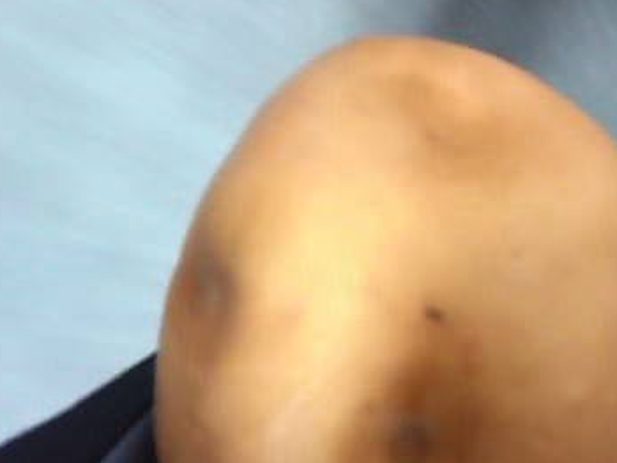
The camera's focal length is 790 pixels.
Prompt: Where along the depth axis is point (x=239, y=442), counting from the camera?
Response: 0.076 m

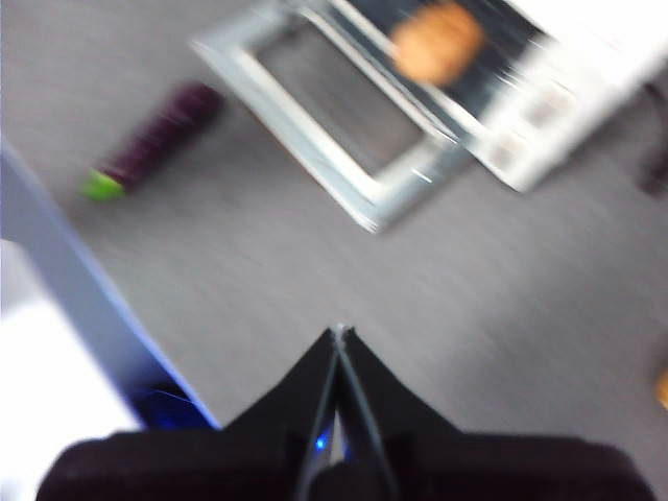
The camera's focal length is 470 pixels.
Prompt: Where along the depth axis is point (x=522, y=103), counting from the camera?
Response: 0.410 m

